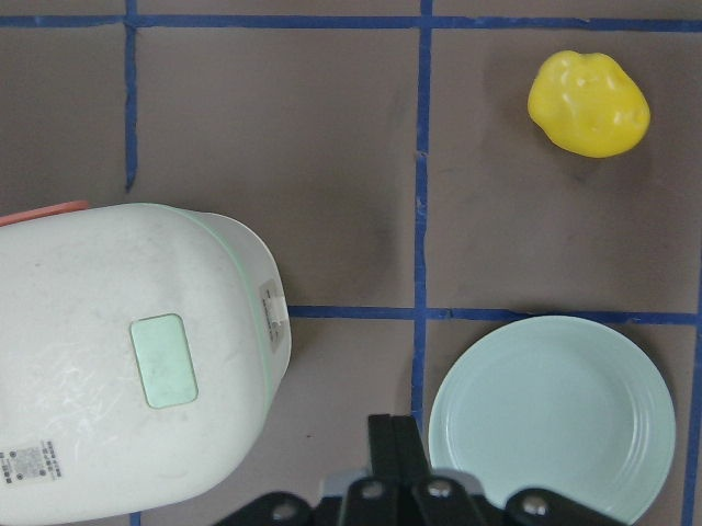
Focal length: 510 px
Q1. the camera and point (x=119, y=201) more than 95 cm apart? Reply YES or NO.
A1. NO.

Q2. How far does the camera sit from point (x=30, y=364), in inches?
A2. Maybe 9.8 in.

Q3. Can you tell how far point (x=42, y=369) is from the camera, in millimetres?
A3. About 249 mm.

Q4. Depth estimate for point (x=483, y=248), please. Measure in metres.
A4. Around 0.430 m.

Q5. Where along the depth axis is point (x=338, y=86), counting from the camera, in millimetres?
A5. About 422 mm from the camera.

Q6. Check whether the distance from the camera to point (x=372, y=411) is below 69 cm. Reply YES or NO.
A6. YES.

